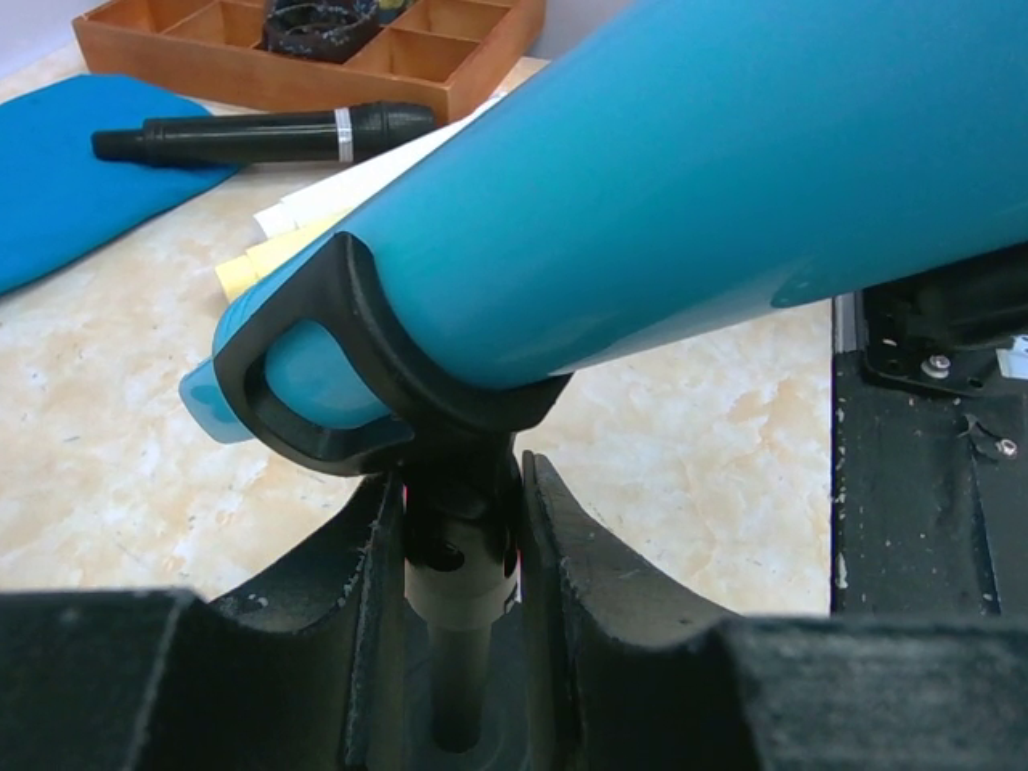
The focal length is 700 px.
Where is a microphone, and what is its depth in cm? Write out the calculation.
Pixel: (344, 135)
Edges: (94, 153), (433, 127)
Size in pixels = √((433 − 94)² + (153 − 127)²) = 340 px
Physical size ≈ 23.5 cm
Depth = focal length × physical size ÷ size in pixels = 700 × 23.5 ÷ 340 = 48.4 cm
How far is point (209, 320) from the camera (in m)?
0.405
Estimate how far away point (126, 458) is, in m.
0.337
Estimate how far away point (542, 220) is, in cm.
7.3
